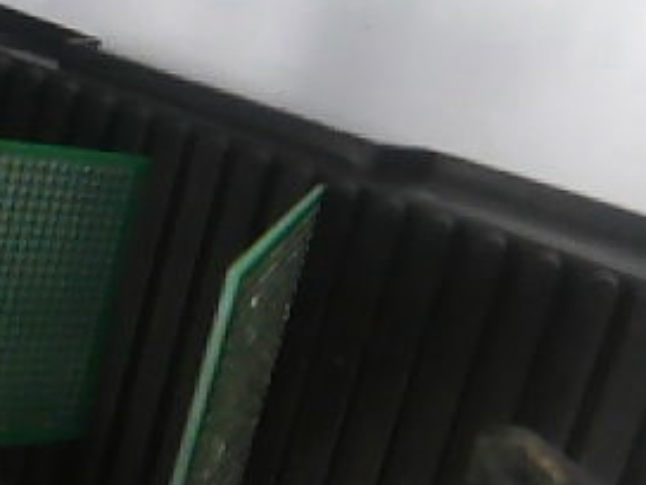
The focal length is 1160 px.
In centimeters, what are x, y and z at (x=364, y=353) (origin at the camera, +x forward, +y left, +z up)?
(20.9, -0.7, -2.0)

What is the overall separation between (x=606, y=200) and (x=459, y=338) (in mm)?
46

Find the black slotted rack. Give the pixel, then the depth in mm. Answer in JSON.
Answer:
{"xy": [450, 324], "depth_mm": 202}

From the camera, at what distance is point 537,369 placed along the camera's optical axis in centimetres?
19.6

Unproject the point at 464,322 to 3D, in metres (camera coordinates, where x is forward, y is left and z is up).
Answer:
(0.201, -0.024, -0.014)

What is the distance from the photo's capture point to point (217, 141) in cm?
22.1

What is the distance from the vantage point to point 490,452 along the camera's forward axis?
11.4 centimetres

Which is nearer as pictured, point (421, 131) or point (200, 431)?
point (200, 431)

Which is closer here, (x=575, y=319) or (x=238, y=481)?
(x=575, y=319)

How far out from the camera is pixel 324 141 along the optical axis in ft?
0.743

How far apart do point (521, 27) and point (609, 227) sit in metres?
0.044

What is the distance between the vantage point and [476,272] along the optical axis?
0.655 feet

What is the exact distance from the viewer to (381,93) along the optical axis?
0.245 m

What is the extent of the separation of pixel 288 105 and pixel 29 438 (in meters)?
0.089

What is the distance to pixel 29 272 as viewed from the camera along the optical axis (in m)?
0.215

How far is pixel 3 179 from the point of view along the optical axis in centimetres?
20.6

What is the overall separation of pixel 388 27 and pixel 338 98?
0.059 ft
